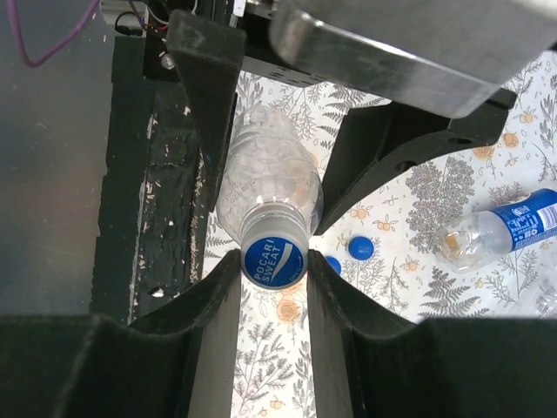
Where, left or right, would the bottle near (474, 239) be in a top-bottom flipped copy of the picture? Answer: right
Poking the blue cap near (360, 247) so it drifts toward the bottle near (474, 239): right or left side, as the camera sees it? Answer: left
